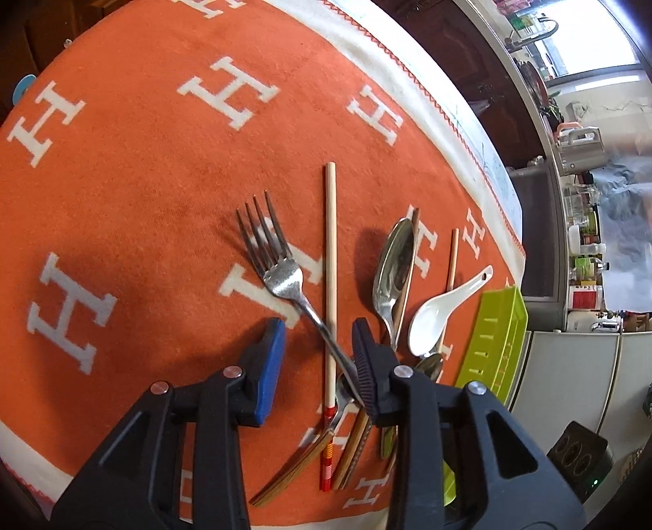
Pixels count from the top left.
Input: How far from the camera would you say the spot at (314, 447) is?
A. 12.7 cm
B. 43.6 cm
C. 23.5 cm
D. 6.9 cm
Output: A
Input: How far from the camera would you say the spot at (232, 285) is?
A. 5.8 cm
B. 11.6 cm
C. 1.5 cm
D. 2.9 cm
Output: B
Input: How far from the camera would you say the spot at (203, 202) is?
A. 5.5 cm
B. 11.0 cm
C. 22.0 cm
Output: B
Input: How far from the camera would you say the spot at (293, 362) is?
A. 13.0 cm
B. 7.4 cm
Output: A
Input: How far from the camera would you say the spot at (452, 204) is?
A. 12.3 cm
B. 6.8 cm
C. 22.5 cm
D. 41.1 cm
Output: C
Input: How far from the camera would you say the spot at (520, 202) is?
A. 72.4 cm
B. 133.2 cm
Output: A
